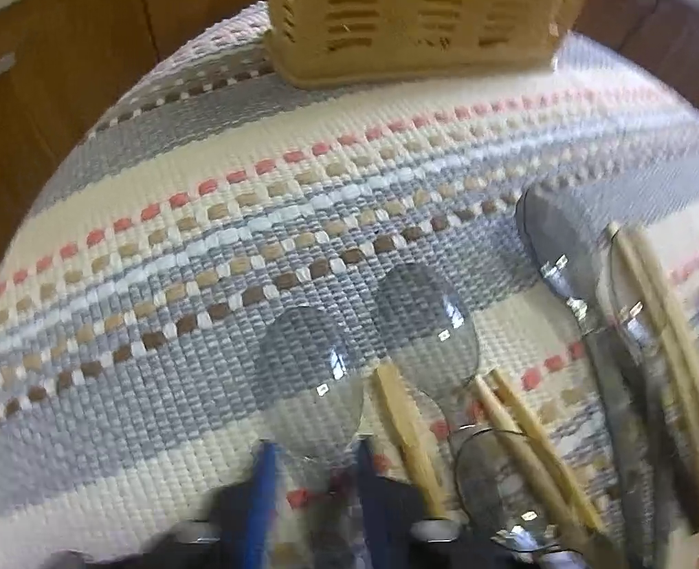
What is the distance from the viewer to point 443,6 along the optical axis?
17.4 cm

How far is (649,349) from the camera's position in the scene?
153mm

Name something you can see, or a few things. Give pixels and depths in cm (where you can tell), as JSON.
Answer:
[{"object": "chopstick", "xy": [407, 422], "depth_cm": 13.0}, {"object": "clear smoky spoon", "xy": [311, 367]}]

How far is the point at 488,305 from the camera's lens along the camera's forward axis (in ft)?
0.503

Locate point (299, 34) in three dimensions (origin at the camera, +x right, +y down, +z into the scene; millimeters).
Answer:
(-21, -119, 174)

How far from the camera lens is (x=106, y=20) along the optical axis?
0.775 ft

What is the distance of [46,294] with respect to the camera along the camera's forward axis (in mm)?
139

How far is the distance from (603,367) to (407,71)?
0.568 feet

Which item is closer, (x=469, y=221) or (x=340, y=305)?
(x=340, y=305)

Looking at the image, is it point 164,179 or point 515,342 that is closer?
point 515,342

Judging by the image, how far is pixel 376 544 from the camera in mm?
76

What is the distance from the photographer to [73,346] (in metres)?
0.131

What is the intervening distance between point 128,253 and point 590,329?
0.608 ft

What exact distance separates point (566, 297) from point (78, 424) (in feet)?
0.614

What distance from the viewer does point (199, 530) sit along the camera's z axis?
0.241 ft

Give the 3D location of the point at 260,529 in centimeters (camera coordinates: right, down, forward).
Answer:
(-1.9, 5.3, 7.9)

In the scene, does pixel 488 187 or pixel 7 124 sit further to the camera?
pixel 7 124

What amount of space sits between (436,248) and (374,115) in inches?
3.08
